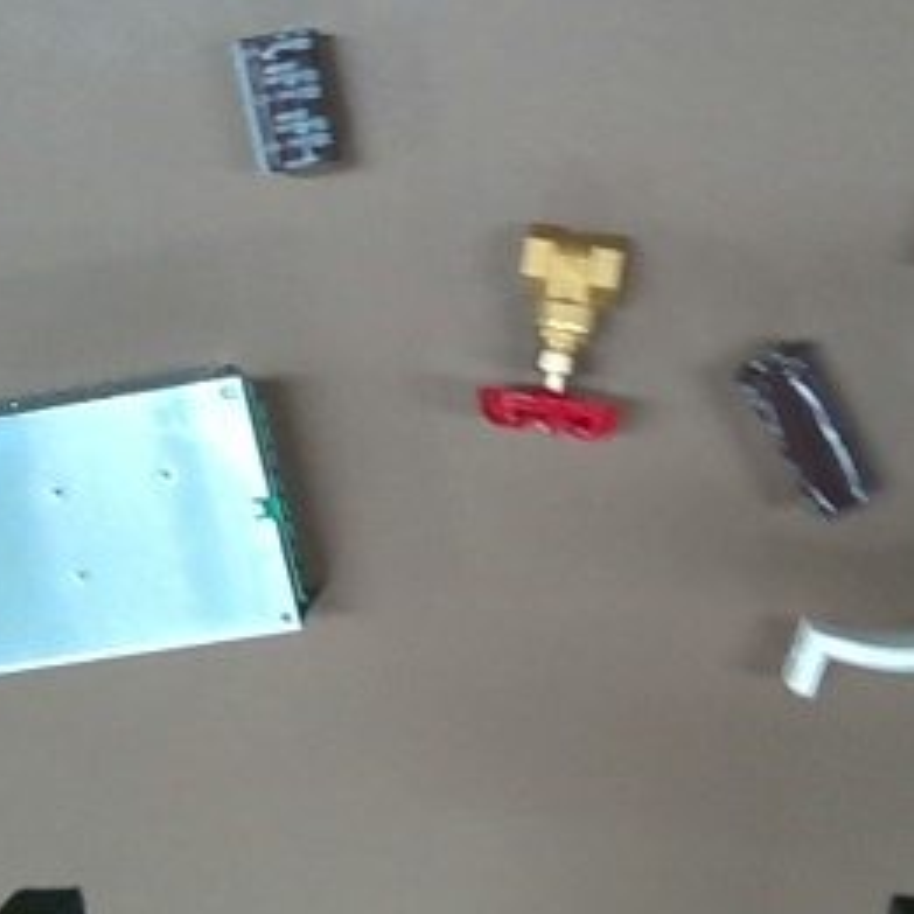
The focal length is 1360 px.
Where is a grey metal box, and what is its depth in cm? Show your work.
Location: (113, 520)
Opposite edges: (85, 389), (128, 652)
Span in the image = √((128 − 85)² + (652 − 389)²) = 266 px
Actual span ≈ 10.1 cm
Depth = focal length × actual span ÷ span in the image = 1360 × 10.1 ÷ 266 = 51.6 cm
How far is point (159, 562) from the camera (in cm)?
50.4
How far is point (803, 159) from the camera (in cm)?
49.2
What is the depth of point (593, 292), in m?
0.484
